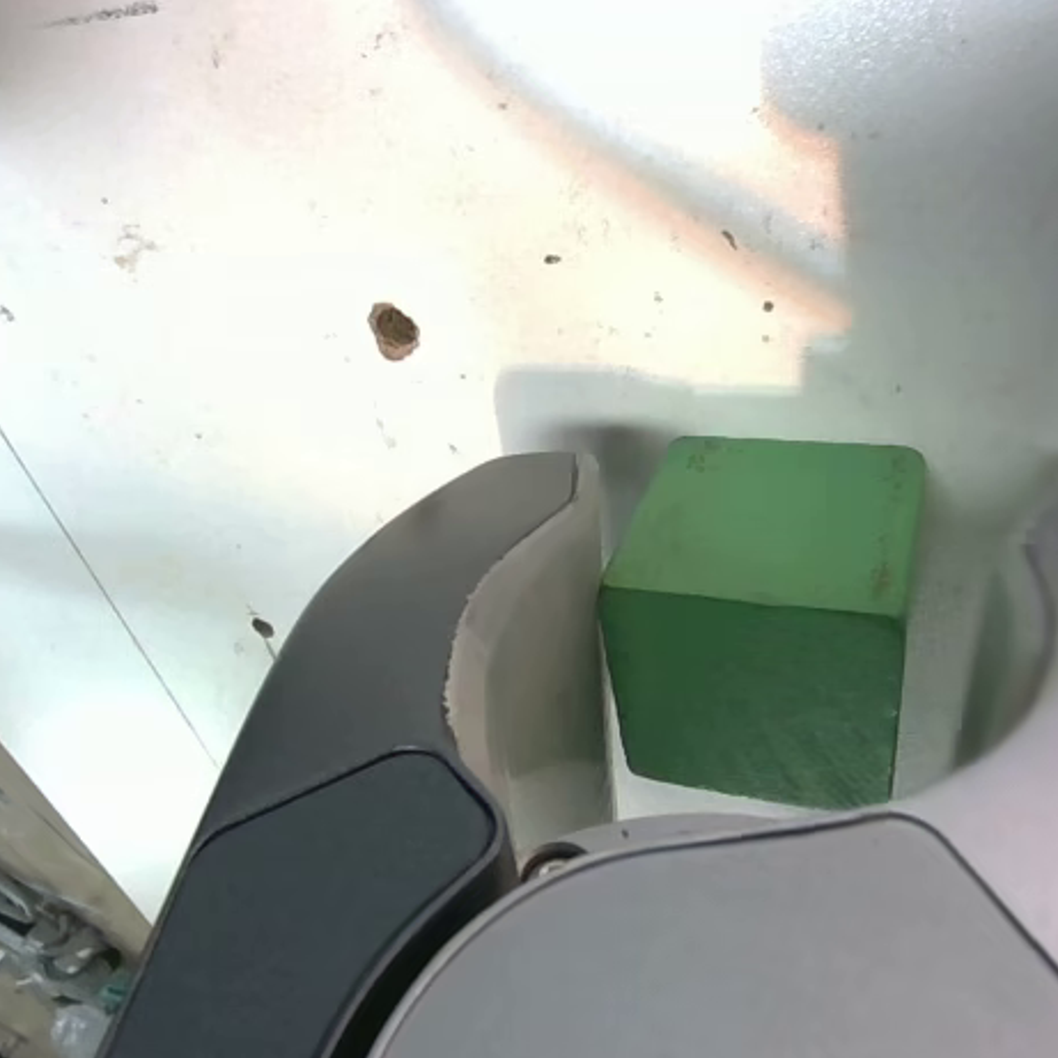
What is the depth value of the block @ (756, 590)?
roughly 5 in
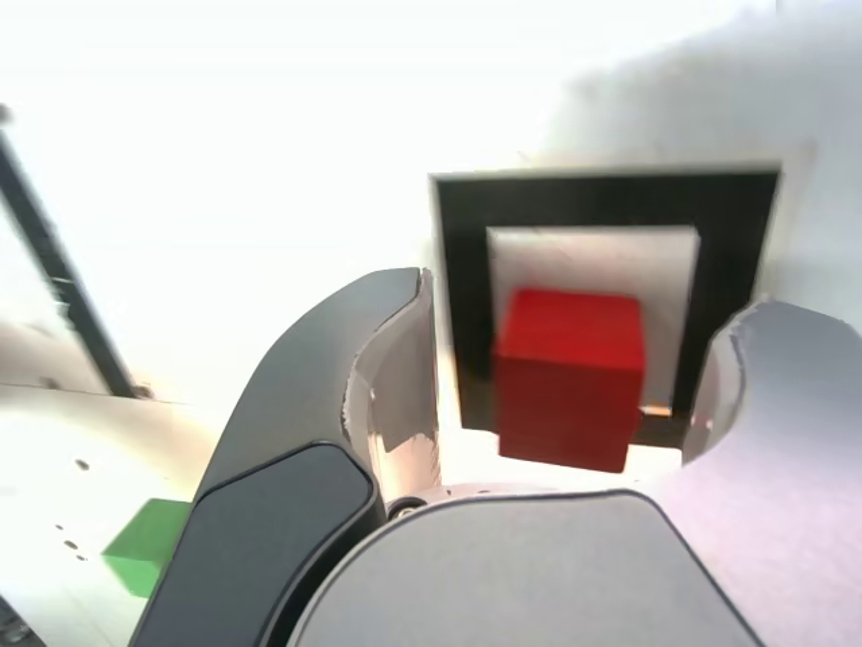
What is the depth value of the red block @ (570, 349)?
roughly 6 in
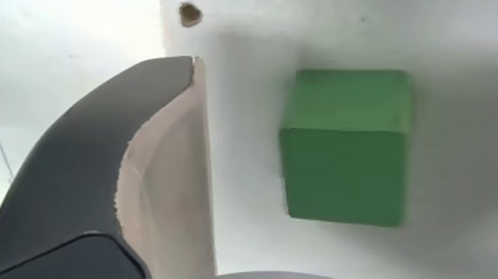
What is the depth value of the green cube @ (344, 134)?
roughly 7 in
